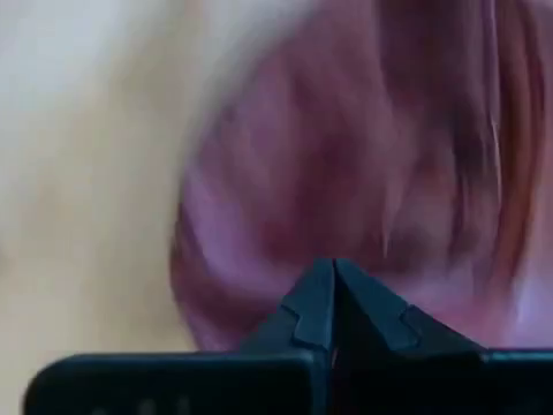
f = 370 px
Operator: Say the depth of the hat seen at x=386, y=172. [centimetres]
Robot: 17.0
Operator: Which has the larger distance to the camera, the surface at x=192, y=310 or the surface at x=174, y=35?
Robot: surface at x=174, y=35
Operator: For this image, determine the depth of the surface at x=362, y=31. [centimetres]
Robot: 18.4
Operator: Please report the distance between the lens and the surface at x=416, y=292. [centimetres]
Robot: 15.9
